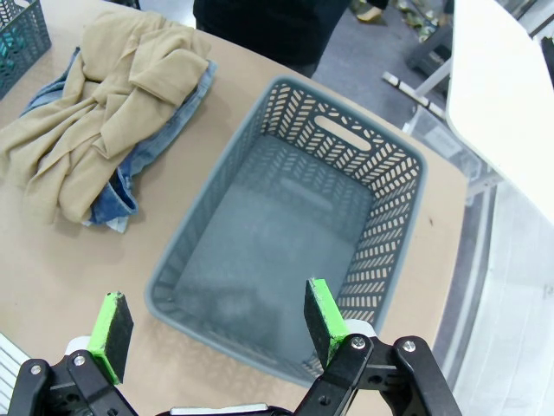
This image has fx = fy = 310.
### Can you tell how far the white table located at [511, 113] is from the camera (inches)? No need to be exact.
27 in.

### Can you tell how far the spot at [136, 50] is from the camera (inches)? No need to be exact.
13 in.

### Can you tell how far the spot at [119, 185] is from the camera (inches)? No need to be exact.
13 in.

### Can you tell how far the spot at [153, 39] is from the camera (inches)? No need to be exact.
13 in.

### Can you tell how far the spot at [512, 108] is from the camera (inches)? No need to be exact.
28 in.

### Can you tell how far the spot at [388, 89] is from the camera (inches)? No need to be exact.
69 in.

